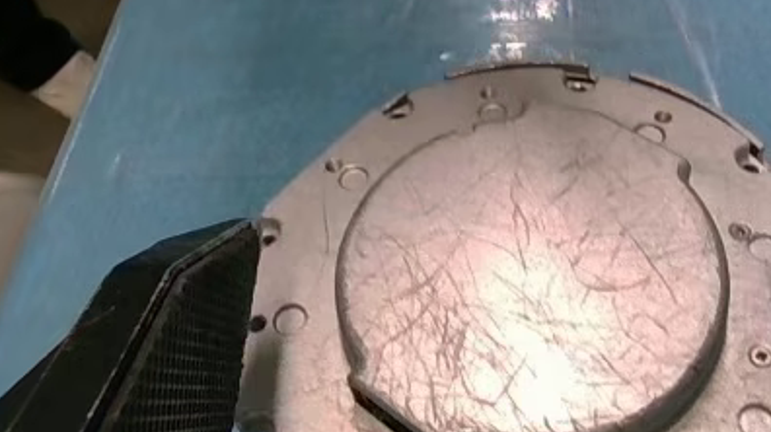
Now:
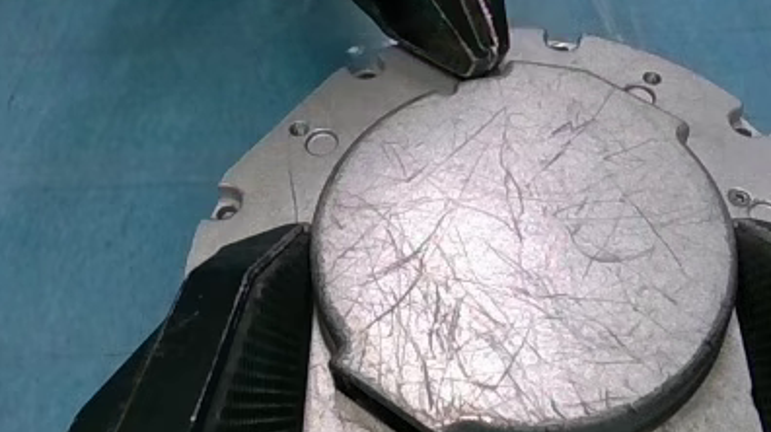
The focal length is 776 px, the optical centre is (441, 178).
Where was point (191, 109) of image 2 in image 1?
[303, 110]
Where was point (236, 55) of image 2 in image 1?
[342, 61]
